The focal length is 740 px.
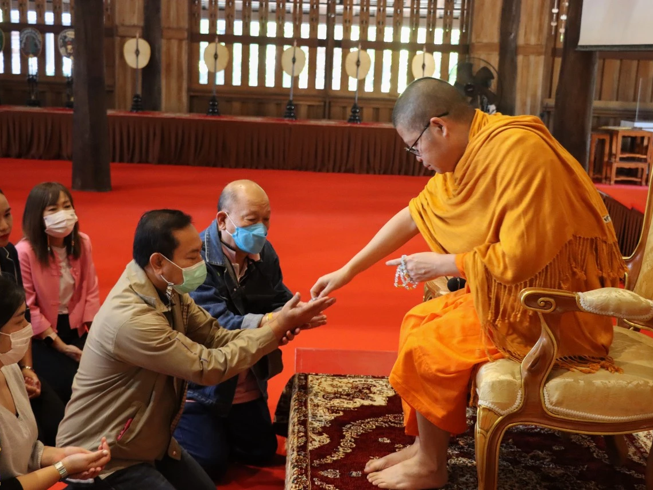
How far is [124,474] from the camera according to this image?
1807mm

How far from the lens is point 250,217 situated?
236cm

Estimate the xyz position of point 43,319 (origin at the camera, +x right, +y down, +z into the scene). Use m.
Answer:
(-1.02, 0.27, 2.66)

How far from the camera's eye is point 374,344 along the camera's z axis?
140 inches

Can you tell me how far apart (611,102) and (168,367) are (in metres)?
10.1

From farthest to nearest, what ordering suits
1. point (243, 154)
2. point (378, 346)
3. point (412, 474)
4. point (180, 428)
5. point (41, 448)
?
point (243, 154) → point (378, 346) → point (180, 428) → point (412, 474) → point (41, 448)

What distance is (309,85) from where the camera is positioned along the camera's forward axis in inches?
439

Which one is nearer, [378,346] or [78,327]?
[78,327]

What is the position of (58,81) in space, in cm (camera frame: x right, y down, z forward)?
(-397, -241, 1089)

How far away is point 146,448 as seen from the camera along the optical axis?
6.05ft

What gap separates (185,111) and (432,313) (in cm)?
936

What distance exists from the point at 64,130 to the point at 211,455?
784cm

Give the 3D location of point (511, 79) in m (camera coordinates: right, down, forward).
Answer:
(2.64, -2.36, 10.58)

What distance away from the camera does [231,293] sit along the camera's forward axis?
7.88 feet

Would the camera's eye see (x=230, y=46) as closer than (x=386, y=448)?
No

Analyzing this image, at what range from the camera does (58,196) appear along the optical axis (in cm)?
275

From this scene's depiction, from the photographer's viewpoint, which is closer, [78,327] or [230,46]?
[78,327]

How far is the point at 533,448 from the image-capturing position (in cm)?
240

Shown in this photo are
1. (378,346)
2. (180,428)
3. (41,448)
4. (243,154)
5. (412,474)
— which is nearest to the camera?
(41,448)

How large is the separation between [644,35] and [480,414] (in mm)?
4354

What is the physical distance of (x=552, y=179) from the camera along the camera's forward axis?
188 centimetres

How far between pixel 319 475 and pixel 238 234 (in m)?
0.78

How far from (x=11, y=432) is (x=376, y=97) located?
1002 centimetres
